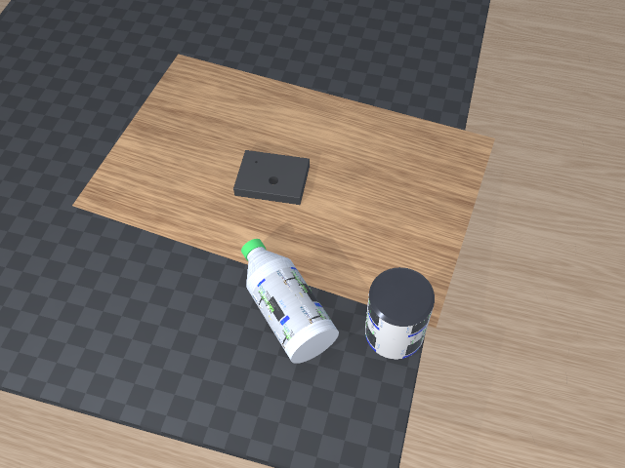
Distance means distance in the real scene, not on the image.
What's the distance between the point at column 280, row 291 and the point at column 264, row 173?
223 mm
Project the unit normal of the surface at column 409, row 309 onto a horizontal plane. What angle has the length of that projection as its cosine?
90 deg
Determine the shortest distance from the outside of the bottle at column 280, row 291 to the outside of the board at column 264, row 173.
89 mm
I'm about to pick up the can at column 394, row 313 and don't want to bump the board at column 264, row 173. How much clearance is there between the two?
195 mm
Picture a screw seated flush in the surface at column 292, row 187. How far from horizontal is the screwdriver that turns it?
90 deg
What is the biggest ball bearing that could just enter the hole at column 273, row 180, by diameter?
14 mm
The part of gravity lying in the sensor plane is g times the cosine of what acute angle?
58 deg
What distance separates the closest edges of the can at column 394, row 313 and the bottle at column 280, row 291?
35 mm
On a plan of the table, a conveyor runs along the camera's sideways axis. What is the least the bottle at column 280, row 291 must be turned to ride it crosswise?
28 deg
